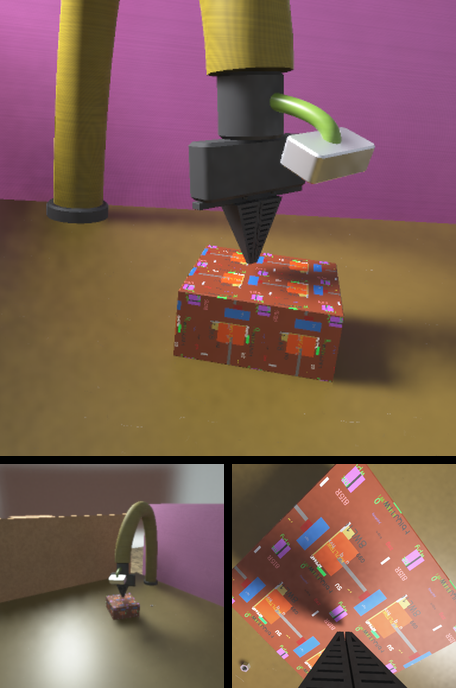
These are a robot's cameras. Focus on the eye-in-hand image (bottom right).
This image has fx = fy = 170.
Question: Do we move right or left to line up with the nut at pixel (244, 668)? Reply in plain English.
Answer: The nut at pixel (244, 668)? left.

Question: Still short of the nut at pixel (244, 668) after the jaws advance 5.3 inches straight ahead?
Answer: nope

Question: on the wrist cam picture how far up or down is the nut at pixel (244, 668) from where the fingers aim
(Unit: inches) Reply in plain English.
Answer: You need 4.1 inches down.

